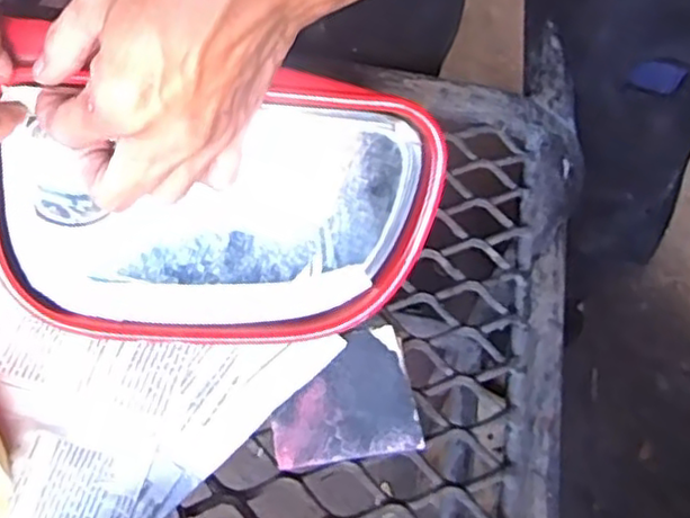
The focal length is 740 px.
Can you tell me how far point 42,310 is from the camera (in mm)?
320

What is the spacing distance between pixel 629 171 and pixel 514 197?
0.364ft

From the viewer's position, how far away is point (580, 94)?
490mm

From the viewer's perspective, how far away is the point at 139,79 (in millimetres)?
237

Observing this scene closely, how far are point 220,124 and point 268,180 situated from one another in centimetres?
7.0

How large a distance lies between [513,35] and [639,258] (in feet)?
2.373

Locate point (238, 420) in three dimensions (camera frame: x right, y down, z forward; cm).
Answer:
(-5.0, 7.3, 34.5)

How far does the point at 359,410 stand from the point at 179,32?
0.203 metres

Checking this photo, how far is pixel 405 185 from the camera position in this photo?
1.100 feet

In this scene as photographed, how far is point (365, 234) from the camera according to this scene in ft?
1.108

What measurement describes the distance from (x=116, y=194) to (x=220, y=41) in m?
0.071

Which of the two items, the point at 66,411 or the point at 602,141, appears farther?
the point at 602,141

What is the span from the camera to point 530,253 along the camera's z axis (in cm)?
42.7

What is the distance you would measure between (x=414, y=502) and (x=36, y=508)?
0.555 feet

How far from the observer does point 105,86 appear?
23.6cm

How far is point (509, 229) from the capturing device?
0.432 metres

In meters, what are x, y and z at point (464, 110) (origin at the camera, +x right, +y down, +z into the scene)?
(0.072, -0.093, 0.460)

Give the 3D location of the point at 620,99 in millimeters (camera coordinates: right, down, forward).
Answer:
(170, -101, 473)

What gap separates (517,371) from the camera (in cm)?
39.3
